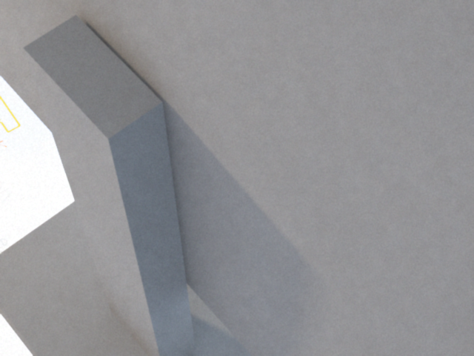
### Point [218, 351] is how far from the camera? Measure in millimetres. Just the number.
571

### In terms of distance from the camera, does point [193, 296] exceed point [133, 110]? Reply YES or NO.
YES

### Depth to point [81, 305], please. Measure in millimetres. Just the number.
587

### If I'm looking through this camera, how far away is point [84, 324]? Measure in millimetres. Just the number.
581

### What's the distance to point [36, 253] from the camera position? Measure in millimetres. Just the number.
606

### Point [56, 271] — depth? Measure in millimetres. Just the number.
599

